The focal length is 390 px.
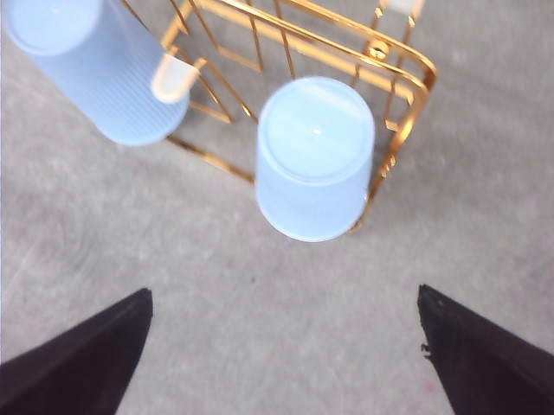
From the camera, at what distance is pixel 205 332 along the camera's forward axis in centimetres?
32.4

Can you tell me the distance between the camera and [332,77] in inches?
13.52

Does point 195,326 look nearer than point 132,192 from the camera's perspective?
Yes

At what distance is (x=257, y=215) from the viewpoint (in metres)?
0.333

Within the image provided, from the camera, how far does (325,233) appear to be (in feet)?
0.893

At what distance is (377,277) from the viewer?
31.6 cm

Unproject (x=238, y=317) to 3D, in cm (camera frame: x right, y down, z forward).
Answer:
(-3.8, 9.2, 32.3)

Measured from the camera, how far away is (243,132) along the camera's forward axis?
34.6 cm

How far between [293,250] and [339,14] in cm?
21.3

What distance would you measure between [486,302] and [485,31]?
0.738 ft

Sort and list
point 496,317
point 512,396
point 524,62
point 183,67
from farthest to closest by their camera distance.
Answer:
point 524,62 → point 496,317 → point 183,67 → point 512,396

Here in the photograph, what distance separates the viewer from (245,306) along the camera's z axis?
1.062 feet

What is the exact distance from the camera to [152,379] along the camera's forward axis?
1.062 ft

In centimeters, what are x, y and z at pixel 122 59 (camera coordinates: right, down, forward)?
(-9.6, -8.8, 23.4)

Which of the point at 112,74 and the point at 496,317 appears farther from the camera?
the point at 496,317

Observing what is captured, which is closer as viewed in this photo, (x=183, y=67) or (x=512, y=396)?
(x=512, y=396)

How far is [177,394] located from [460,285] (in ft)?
0.796

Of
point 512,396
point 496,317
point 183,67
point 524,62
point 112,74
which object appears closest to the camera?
point 512,396

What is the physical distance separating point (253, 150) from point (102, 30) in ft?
0.505

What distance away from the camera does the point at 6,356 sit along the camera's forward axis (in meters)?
0.340

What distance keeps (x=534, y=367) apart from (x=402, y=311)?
241 mm

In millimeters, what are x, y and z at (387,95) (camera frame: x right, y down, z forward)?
(88, -95, 336)
